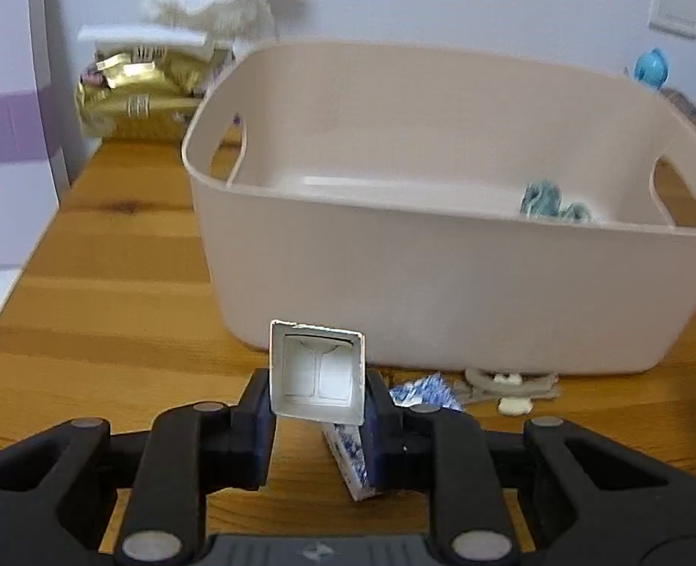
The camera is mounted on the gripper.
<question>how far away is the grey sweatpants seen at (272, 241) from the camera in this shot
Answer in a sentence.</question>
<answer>This photo doesn't show any grey sweatpants.</answer>
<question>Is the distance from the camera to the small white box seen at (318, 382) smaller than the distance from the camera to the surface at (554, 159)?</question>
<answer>Yes</answer>
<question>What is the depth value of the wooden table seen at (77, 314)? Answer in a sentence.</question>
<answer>That's 32.7 centimeters.</answer>
